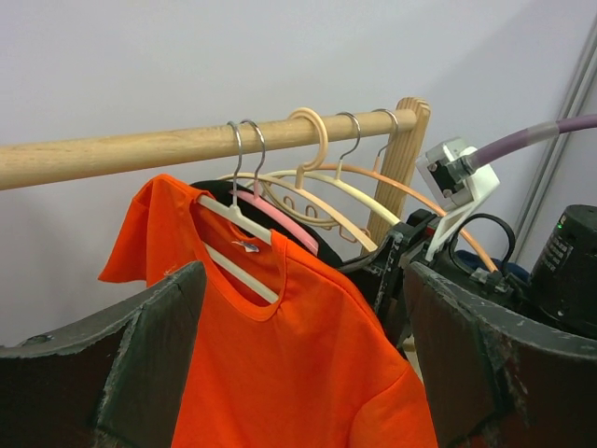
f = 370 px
Q: Tell me if the metal hook at (262, 139) is on the left or right side of the fingertips as seen in the image.
A: Left
Q: Image-space vertical direction needed to move the metal hook at (262, 139) onto the orange t-shirt at (301, 371): up or down?
A: Down
